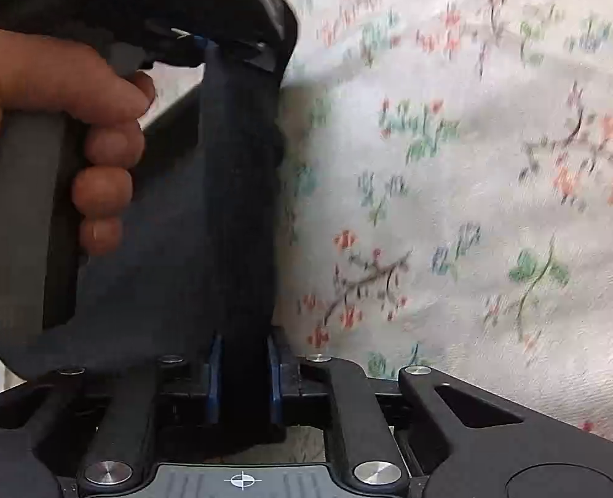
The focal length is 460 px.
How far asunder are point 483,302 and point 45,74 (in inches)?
6.48

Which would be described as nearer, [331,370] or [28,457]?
[28,457]

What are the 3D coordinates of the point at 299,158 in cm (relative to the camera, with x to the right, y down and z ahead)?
(-0.4, -5.2, 26.2)

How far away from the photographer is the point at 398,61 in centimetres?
23.2

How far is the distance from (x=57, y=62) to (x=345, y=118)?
0.162 m

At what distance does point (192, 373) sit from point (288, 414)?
0.93 inches

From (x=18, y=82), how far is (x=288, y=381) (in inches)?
4.49

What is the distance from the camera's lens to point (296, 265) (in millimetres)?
231

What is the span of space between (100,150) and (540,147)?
0.163 metres

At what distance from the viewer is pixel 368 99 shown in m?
0.238

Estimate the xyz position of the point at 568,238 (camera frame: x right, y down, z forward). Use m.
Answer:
(0.092, -0.003, 0.142)

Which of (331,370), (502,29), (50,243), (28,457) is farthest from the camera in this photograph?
(502,29)

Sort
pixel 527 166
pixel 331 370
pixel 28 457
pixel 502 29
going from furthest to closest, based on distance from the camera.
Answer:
pixel 502 29, pixel 527 166, pixel 331 370, pixel 28 457

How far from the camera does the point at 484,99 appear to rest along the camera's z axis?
0.185 metres

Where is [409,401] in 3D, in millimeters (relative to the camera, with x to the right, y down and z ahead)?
(21, 30, 86)

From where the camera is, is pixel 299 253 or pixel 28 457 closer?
pixel 28 457

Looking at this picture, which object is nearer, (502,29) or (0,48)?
(0,48)

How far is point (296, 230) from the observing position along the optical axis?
24.1 cm

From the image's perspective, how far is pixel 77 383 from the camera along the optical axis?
81 millimetres

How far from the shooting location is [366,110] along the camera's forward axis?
0.236 metres

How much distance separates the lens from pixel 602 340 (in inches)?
4.88

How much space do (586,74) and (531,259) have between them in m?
0.080

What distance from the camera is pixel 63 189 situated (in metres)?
0.137
